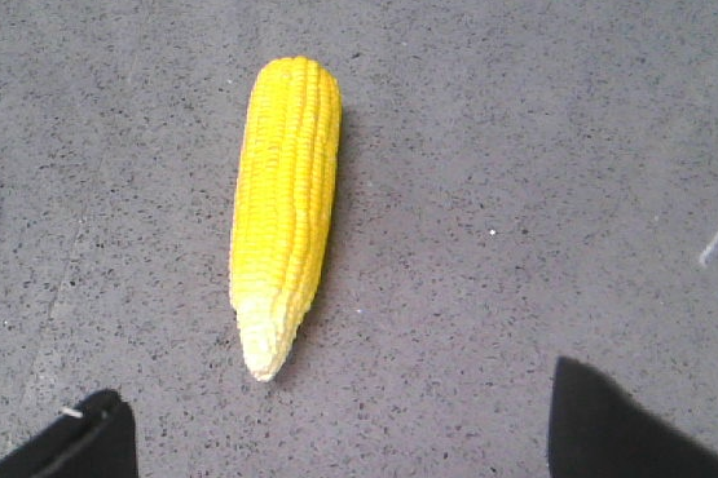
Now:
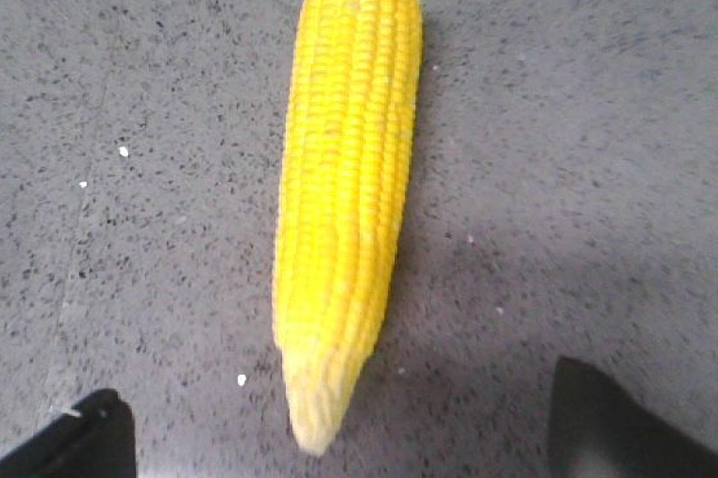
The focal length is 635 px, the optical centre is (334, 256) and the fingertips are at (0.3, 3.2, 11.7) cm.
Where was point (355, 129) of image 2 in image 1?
[291, 146]
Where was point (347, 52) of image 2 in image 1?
[283, 102]
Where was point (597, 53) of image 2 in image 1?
[473, 126]
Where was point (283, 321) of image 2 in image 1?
[237, 276]
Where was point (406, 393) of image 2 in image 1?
[342, 355]
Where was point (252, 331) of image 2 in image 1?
[213, 316]
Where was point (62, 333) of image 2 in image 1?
[52, 325]
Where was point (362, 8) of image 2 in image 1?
[294, 78]
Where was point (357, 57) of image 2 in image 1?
[291, 105]
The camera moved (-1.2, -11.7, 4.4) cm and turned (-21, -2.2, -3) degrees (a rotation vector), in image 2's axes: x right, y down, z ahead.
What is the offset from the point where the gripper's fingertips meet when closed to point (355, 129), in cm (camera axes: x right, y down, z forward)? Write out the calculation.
Same point in image 1: (291, 146)
Lens distortion: small
Without the rotation = (291, 146) rotated by (21, 2.2, 3) degrees = (325, -124)
Shift in y = -124 − 129 = -253 px
Pixels from centre = -124 − 256 = -380 px
Depth = (focal length × move down − pixels from centre × move ahead) ÷ shift = (635 × (-11.7) − (-380) × 4.4) ÷ (-253) = (-7429.5 − (-1672)) ÷ (-253) = -5757.5 ÷ (-253) = 22.8 cm
Right of the camera = (x − centre x) × depth ÷ focal length = (355 − 334) × 22.8 ÷ 635 = 0.8 cm
Down from the camera = (y − centre y) × depth ÷ focal length = (129 − 256) × 22.8 ÷ 635 = -4.6 cm
Offset = (right, down, depth) − fingertips = (0.8, -4.6, 22.8) − (0.3, 3.2, 11.7) = (0.5, -7.8, 11.1) cm
Would the fingertips close on that exact spot? no
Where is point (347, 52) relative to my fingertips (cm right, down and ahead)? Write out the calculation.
Same point in image 1: (283, 102)
Lens distortion: small
Without the rotation = (283, 102) rotated by (21, 2.2, 3) degrees = (317, -184)
Shift in y = -184 − 52 = -236 px
Pixels from centre = -184 − 256 = -440 px
Depth = (focal length × move down − pixels from centre × move ahead) ÷ shift = (635 × (-11.7) − (-440) × 4.4) ÷ (-236) = (-7429.5 − (-1936)) ÷ (-236) = -5493.5 ÷ (-236) = 23.3 cm
Right of the camera = (x − centre x) × depth ÷ focal length = (347 − 334) × 23.3 ÷ 635 = 0.5 cm
Down from the camera = (y − centre y) × depth ÷ focal length = (52 − 256) × 23.3 ÷ 635 = -7.5 cm
Offset = (right, down, depth) − fingertips = (0.5, -7.5, 23.3) − (0.3, 3.2, 11.7) = (0.2, -10.7, 11.6) cm
Would the fingertips close on that exact spot? no
